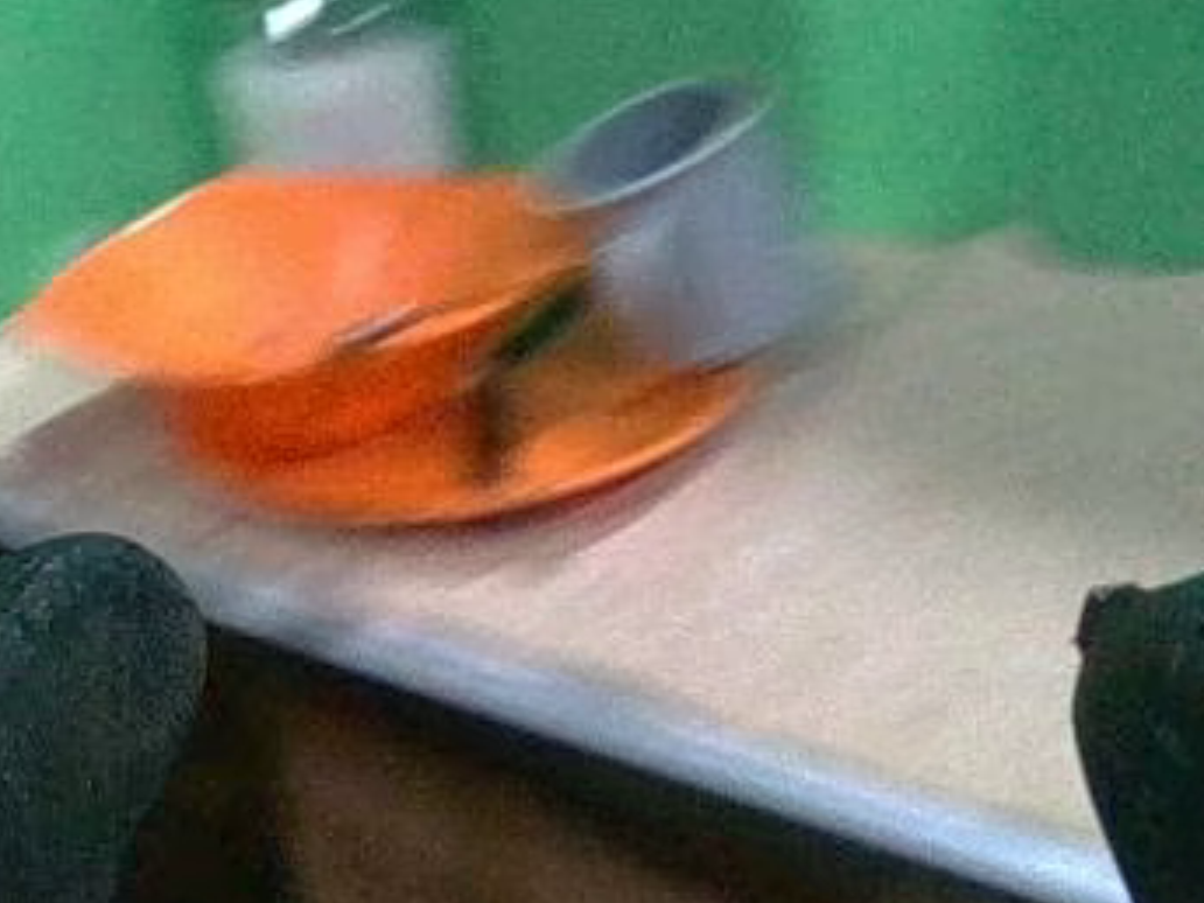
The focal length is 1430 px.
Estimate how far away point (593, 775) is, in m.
0.35
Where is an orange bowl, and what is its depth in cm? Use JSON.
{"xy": [239, 299], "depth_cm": 54.7}
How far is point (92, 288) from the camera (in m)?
0.51
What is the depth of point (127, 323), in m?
0.51
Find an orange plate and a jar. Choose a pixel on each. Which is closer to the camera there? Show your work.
Orange plate: pixel (607, 414), depth ≈ 47.1 cm
Jar: pixel (334, 78), depth ≈ 61.9 cm
Compare the depths: 47.1 < 61.9
Answer: orange plate
